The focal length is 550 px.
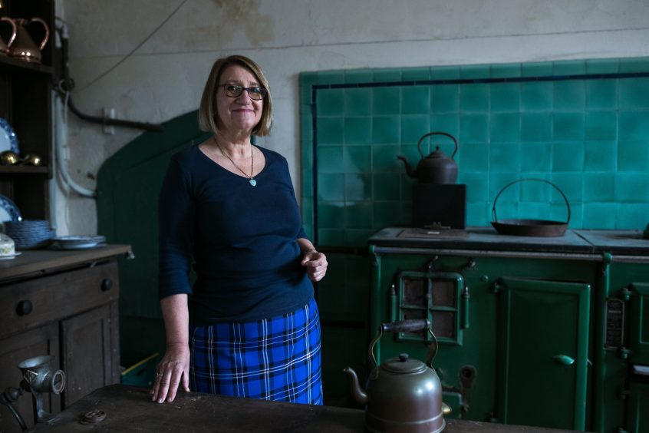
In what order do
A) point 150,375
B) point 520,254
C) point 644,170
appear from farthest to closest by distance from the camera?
point 150,375 > point 644,170 > point 520,254

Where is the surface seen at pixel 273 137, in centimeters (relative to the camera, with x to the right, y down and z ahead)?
(-28, -43, 303)

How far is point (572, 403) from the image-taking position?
2176 millimetres

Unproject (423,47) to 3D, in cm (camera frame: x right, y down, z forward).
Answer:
(51, -86, 282)

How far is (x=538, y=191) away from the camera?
275 centimetres

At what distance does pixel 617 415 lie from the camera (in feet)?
7.07

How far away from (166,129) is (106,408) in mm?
2199

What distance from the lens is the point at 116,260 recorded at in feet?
8.43

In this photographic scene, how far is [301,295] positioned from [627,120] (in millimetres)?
1924

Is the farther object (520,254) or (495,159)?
(495,159)

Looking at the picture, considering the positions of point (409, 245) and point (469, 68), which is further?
point (469, 68)

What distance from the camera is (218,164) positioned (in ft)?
5.07

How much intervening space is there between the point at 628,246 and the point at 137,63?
270 cm

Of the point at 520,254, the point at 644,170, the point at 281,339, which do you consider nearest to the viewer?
the point at 281,339

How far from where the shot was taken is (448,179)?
2625mm

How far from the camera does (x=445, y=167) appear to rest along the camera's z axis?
2609 mm

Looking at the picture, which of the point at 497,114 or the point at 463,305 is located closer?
the point at 463,305

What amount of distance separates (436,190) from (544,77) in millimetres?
769

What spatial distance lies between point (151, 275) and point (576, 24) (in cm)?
263

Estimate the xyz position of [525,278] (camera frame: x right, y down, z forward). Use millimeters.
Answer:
(808, 248, 2225)

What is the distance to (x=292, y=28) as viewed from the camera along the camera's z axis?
2971 mm

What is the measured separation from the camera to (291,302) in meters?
1.59

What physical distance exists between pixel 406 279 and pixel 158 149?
168cm
